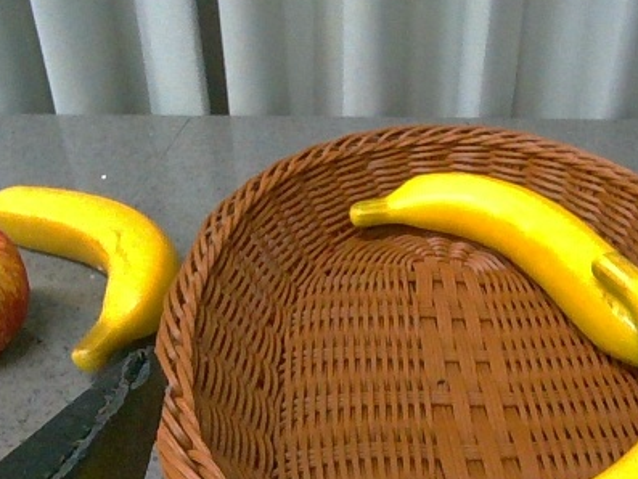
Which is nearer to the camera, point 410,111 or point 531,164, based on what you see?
point 531,164

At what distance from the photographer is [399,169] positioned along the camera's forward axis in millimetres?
412

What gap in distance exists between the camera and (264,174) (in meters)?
0.369

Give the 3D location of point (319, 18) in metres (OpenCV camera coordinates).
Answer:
(0.000, -0.214, 0.612)

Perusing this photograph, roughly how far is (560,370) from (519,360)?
1.9cm

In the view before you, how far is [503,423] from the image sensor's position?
27.7 centimetres

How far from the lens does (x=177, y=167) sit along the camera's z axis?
1.760ft

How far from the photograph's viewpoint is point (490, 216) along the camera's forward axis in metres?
0.368

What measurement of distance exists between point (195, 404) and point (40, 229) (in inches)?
9.12

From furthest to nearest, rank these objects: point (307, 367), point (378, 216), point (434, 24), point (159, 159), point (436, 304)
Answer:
point (434, 24), point (159, 159), point (378, 216), point (436, 304), point (307, 367)

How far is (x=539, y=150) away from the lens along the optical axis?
39.2cm

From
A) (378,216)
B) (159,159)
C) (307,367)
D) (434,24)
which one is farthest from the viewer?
(434,24)

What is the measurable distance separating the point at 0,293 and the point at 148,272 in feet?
0.231

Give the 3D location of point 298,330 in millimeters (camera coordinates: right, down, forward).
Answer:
(-10, 47, 332)

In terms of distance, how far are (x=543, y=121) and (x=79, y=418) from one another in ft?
2.035

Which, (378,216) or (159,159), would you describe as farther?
(159,159)

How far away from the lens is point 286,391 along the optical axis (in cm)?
29.6

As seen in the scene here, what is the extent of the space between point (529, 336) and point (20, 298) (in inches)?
10.31

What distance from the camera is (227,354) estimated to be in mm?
281

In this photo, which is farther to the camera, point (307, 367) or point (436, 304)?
point (436, 304)

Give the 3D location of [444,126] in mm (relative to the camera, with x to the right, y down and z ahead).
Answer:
(82, -74, 415)

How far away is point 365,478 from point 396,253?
163mm

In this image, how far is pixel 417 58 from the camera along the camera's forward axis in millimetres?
629
